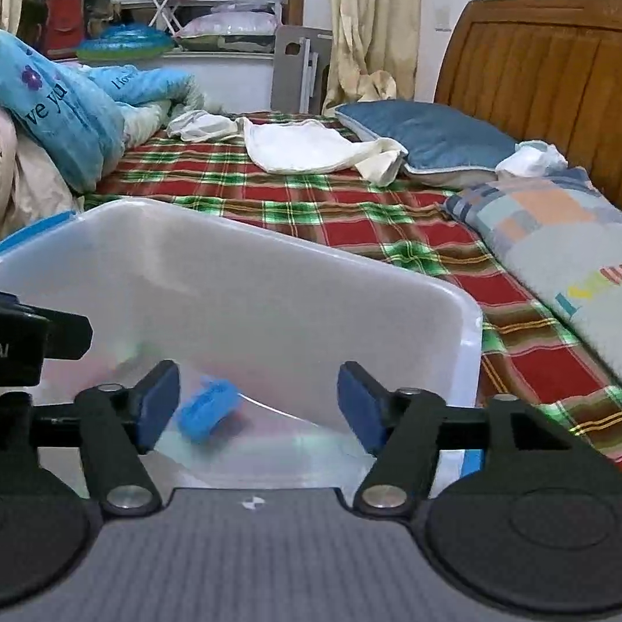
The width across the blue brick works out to 1.1 inches.
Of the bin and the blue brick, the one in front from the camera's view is the bin.
